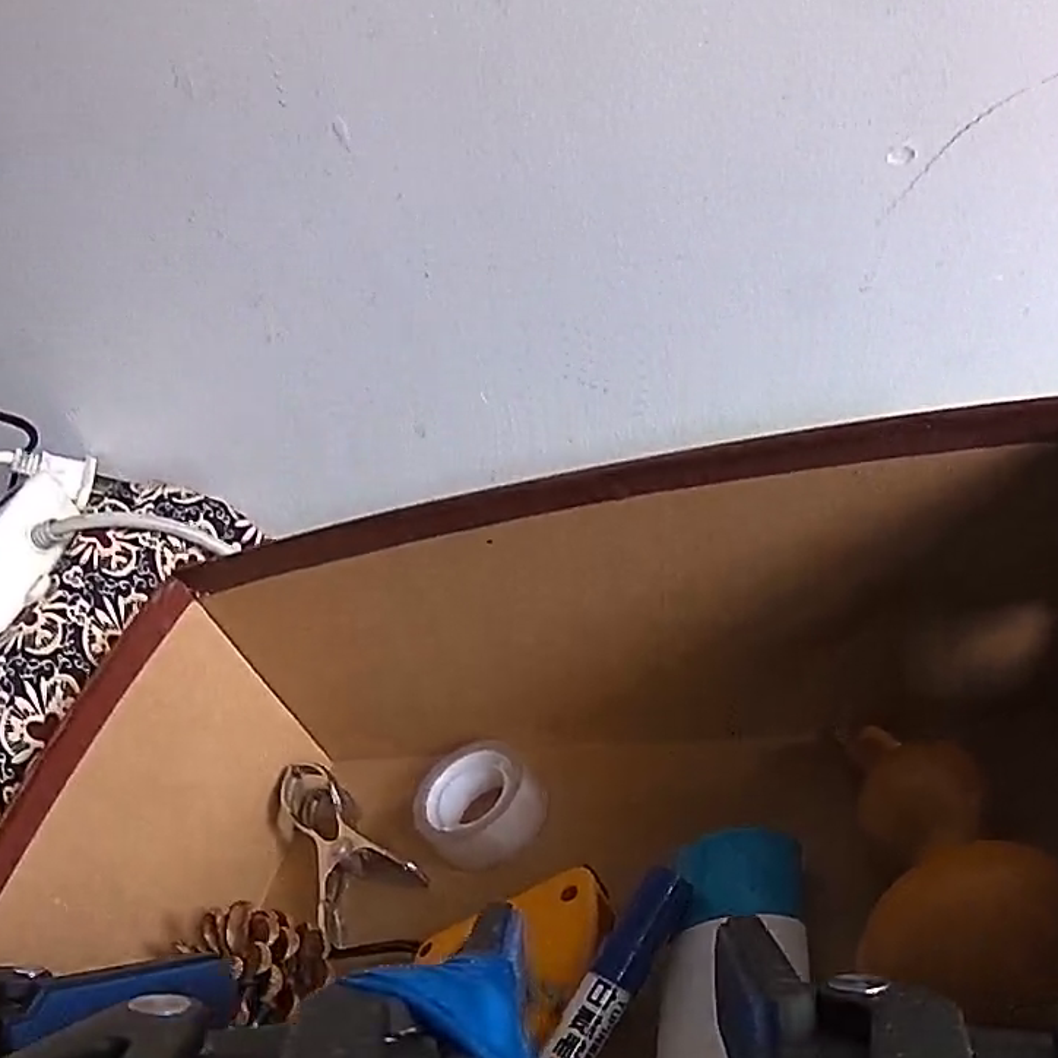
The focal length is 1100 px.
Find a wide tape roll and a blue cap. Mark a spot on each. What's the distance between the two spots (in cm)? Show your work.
Wide tape roll: at (477, 805), depth ≈ 38.3 cm
Blue cap: at (744, 871), depth ≈ 29.4 cm
Difference across the image ≈ 8.6 cm
Depth difference = 38.3 - 29.4 = 8.9 cm
Total distance = sqrt(difference across the image^2 + depth difference^2) = sqrt(8.6^2 + 8.9^2) = 12.4 cm
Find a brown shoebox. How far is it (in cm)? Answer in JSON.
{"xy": [680, 627], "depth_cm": 33.1}
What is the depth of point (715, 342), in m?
0.34
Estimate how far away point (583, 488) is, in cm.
30.2
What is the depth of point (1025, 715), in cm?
31.3
